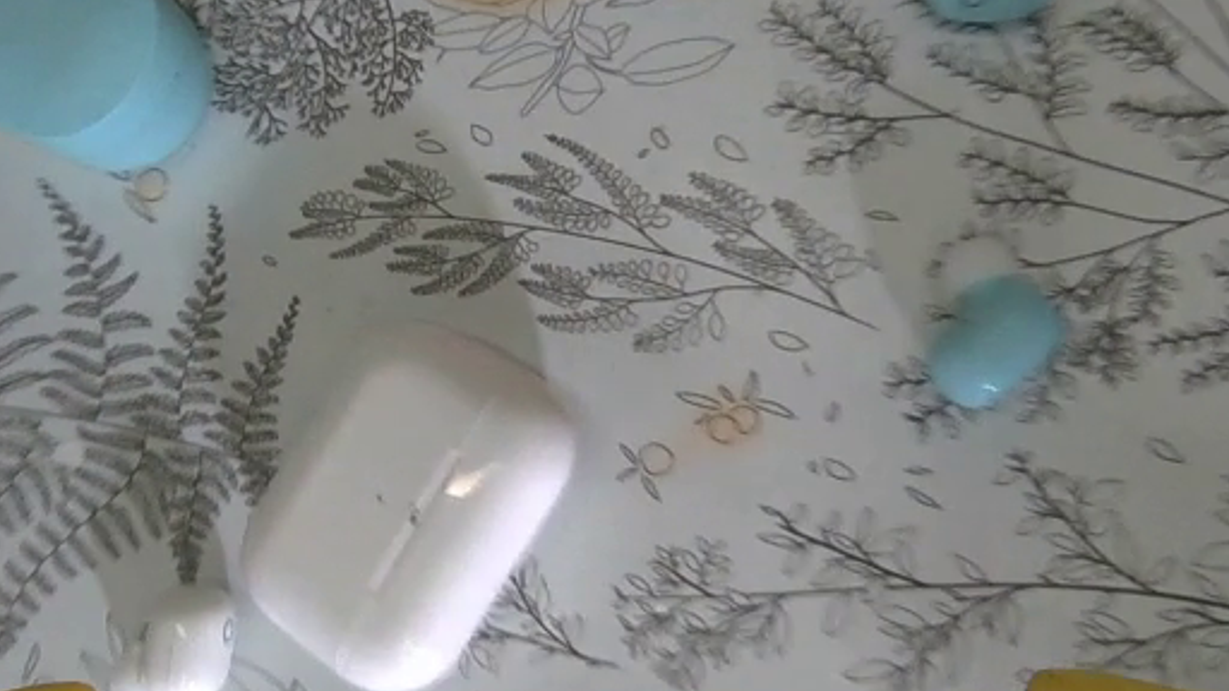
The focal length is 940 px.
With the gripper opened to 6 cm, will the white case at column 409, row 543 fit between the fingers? yes
